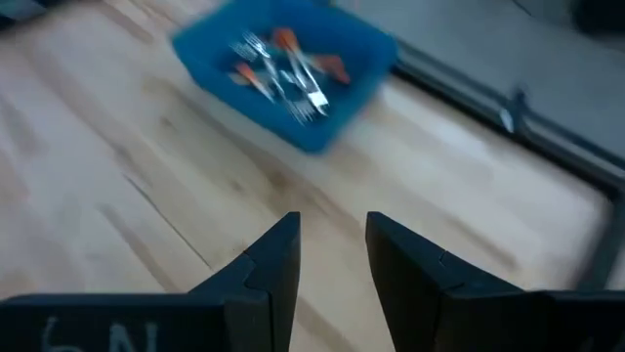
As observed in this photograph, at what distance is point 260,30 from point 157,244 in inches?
14.48

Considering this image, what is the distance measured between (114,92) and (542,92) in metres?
0.626

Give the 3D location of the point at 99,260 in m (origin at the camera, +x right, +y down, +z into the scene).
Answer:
(-0.222, 0.090, 0.331)

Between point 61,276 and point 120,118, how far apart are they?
0.208 m

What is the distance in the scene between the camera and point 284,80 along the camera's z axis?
0.456 meters

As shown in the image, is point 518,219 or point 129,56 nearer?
point 518,219

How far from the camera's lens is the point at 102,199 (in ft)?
1.203

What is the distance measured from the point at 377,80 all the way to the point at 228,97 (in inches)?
7.69

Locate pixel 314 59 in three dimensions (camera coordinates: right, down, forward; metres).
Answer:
(0.005, -0.174, 0.479)

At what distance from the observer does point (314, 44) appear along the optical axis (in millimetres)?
497

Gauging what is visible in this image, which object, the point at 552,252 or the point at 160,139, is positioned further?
the point at 160,139

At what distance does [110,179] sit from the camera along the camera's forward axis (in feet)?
1.248

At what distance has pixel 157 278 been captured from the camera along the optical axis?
32.2 cm

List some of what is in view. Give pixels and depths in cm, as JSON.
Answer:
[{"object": "blue bin", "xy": [371, 49], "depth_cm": 44.0}]

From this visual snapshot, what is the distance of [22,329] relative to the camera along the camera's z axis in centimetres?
3.4

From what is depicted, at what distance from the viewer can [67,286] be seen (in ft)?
1.042

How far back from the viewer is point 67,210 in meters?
0.359

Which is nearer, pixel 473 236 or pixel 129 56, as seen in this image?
pixel 473 236
